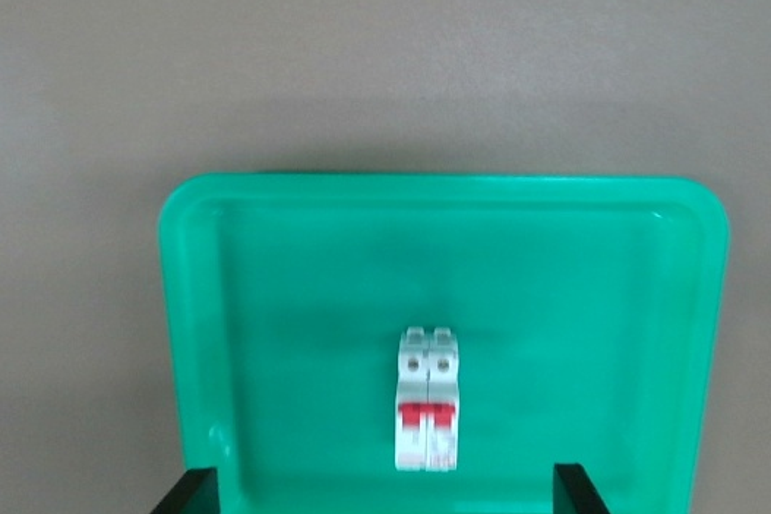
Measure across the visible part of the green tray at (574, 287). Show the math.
Real size ≈ 33.0 cm
Edges: (174, 367), (707, 373)
Apparent size = √((707 - 174)² + (373 - 367)²) = 533 px
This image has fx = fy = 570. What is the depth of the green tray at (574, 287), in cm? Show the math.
Depth = focal length × real size / apparent size = 570 × 33.0 / 533 = 35.3 cm
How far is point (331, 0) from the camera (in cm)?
31.4
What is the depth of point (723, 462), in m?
0.382
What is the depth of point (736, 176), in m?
0.333
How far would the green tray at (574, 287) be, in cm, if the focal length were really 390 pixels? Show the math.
Depth = focal length × real size / apparent size = 390 × 33.0 / 533 = 24.1 cm
